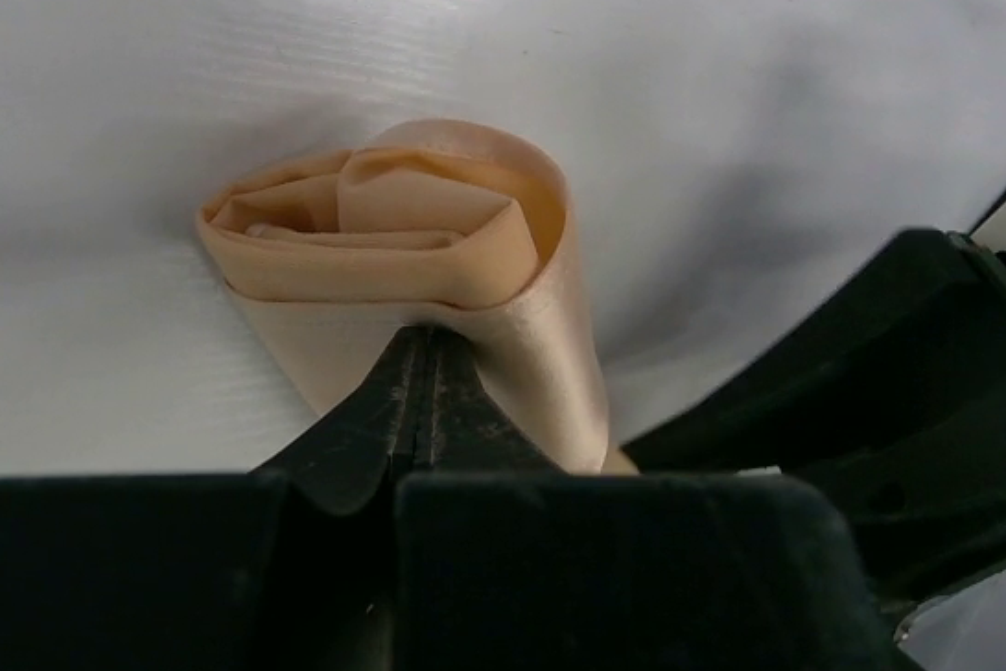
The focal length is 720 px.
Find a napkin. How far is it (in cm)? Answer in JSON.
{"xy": [443, 223], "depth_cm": 13.5}
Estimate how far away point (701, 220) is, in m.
0.26
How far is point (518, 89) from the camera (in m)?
0.20
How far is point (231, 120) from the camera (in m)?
0.16
